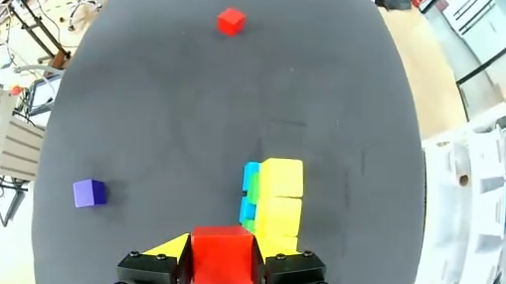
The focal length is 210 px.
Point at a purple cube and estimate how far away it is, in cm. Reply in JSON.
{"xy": [88, 190], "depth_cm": 20.0}
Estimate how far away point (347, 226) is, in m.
0.24
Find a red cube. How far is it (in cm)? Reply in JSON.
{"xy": [230, 21], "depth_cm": 26.1}
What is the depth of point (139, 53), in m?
0.27
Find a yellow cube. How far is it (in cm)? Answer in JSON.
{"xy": [280, 177], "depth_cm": 16.1}
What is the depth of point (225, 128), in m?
0.26
